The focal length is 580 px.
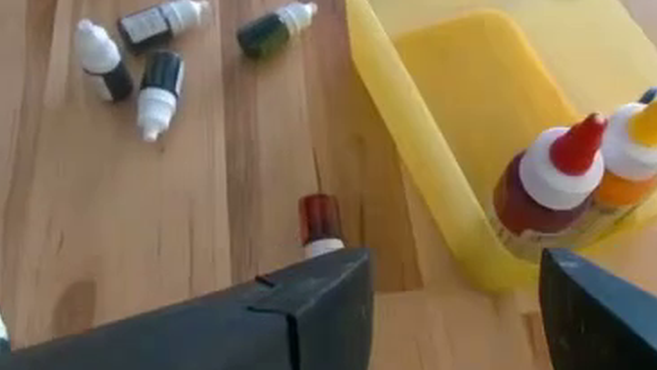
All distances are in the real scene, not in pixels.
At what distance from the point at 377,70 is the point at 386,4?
5.7 cm

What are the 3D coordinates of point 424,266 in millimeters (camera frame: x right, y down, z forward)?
(47, 40, 279)

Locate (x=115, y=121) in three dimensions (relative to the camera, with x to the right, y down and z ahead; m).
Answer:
(-0.106, -0.033, 0.311)

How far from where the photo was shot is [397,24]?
337mm

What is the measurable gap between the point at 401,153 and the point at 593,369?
231 millimetres

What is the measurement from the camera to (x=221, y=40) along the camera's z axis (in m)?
0.338

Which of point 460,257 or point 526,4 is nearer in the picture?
point 460,257

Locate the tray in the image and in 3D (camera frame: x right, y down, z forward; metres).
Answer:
(451,60), at (0.073, -0.074, 0.336)

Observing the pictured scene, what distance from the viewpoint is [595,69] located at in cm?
33.1

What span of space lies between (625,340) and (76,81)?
0.312 metres

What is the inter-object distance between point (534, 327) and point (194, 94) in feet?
0.691

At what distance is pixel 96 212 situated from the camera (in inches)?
11.34

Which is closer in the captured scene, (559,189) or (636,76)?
(559,189)

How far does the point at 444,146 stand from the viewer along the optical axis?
236 mm

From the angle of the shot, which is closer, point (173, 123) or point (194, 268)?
point (194, 268)

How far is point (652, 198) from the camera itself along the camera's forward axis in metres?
0.230

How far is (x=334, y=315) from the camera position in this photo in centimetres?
7.8

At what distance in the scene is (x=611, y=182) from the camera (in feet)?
0.697
